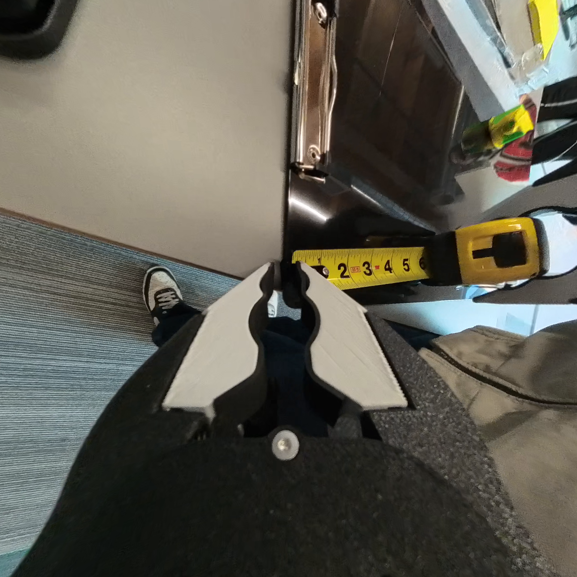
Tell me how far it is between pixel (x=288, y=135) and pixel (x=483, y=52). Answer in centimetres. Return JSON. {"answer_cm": 29.2}
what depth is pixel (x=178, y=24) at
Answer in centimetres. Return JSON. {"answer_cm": 11.9}
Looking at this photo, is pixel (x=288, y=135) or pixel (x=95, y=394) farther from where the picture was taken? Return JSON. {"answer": "pixel (x=95, y=394)"}
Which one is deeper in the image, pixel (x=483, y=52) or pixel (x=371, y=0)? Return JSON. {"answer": "pixel (x=483, y=52)"}
